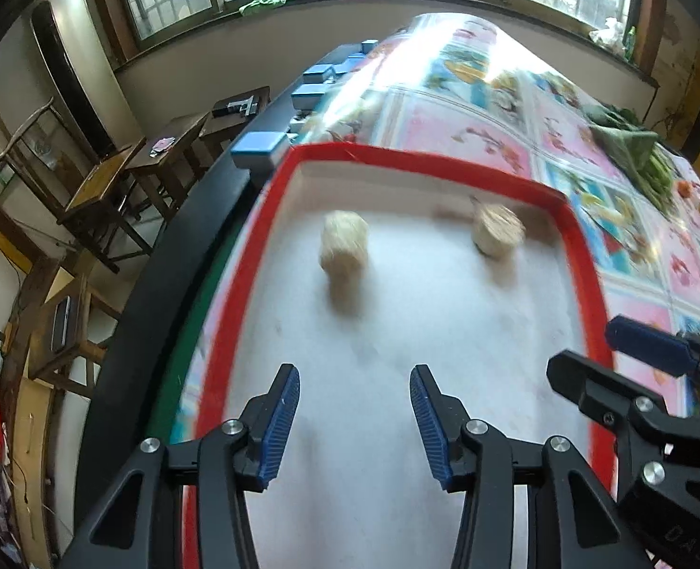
**Question:** Say the depth of the red-rimmed white tray @ (434,162).
**Answer:** ~0.173 m

**Question:** Verify: pixel (284,172) has smaller depth from the camera than pixel (288,456). (yes/no)
**Answer:** No

**Question:** is pixel (436,313) closer than 0.086 m to the camera
(yes/no)
**Answer:** No

**Question:** Say the depth of pixel (213,157).
**Answer:** ~0.983 m

**Question:** In this picture, how far from the camera is pixel (488,226)?
**Answer:** ~0.154 m

**Question:** Which would the camera see as farther away: pixel (512,327) or pixel (251,114)?
**Answer:** Pixel (251,114)

**Question:** Determine the distance from pixel (436,313) to the red-rimmed white tray @ (434,162).
**Answer:** ~0.098 m

